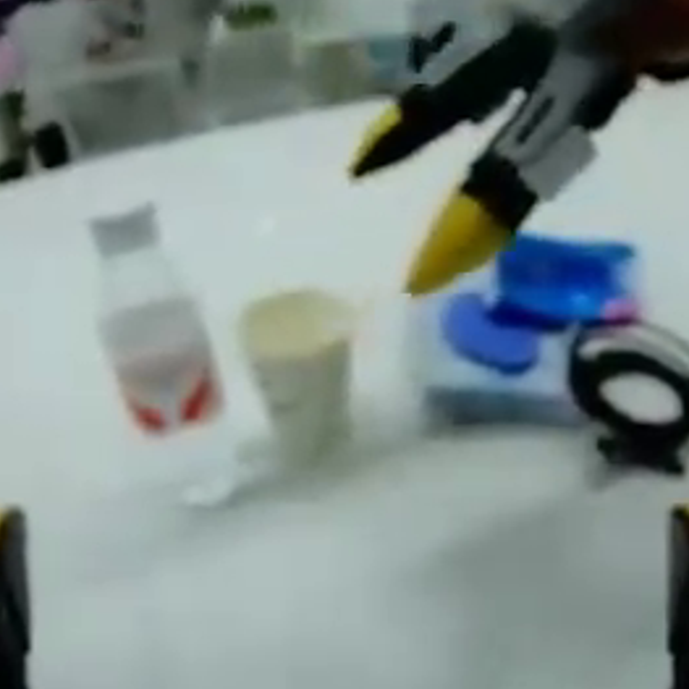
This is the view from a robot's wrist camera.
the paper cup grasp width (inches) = 2.2
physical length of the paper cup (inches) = 4.2
